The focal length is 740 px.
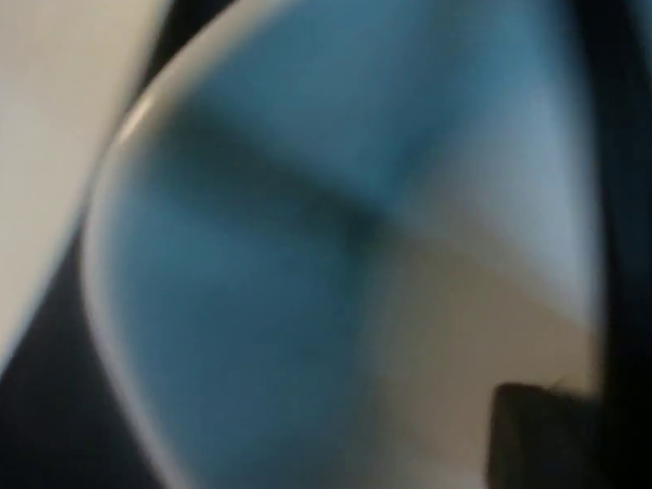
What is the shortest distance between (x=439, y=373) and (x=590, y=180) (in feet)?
0.13

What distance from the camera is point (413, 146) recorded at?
11.8cm

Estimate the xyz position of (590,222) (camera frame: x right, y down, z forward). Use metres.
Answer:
(0.041, -0.003, 0.117)

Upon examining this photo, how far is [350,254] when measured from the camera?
0.12m

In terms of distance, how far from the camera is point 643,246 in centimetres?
11.7

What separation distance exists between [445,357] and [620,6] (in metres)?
0.06

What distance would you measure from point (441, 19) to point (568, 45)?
0.062 feet

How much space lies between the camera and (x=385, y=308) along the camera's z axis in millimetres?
121

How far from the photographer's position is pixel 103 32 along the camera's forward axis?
10.6 centimetres

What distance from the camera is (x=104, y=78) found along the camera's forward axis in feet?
0.35

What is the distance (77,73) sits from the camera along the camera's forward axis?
0.351 ft

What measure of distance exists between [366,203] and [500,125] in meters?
0.02

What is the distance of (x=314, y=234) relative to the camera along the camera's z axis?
11.8 centimetres

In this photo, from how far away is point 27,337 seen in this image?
0.12 m

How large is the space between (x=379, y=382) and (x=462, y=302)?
0.02 meters

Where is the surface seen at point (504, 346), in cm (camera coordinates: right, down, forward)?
(2.9, 1.6, 12.0)

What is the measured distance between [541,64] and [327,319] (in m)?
0.05

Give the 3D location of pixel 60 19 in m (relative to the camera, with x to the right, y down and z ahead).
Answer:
(-0.038, -0.032, 0.105)
